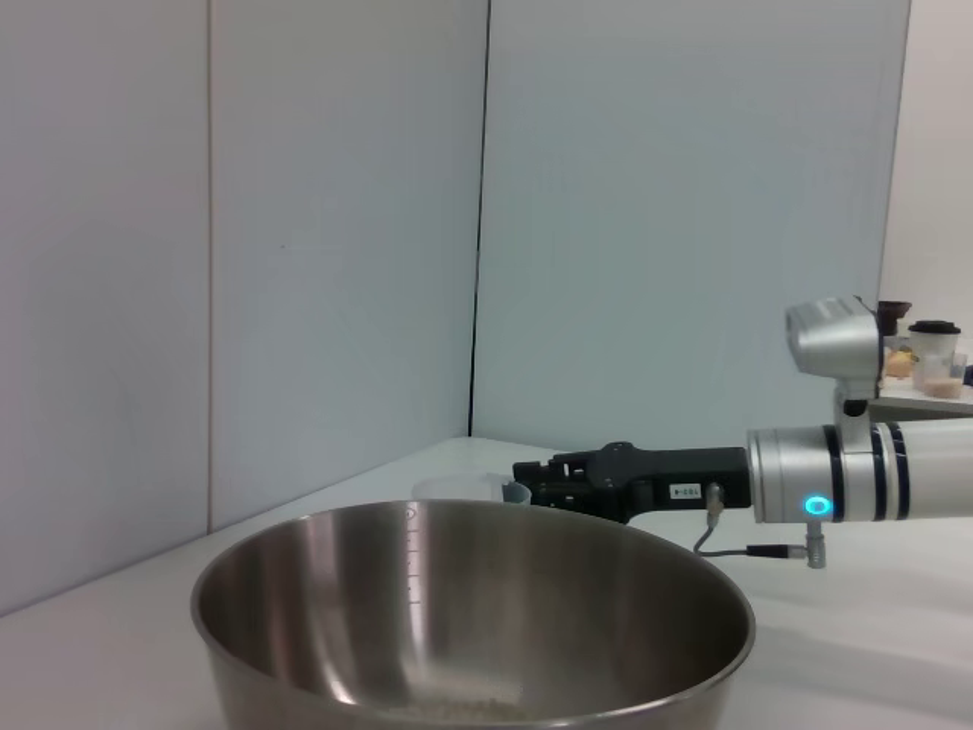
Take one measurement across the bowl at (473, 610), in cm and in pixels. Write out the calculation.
Actual size ≈ 21.6 cm
Edge pixels: (192, 615), (753, 615)
Apparent size = 753 − 192 = 561 px
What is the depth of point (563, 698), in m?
0.45
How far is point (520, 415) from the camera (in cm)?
104.1
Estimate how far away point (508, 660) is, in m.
0.47
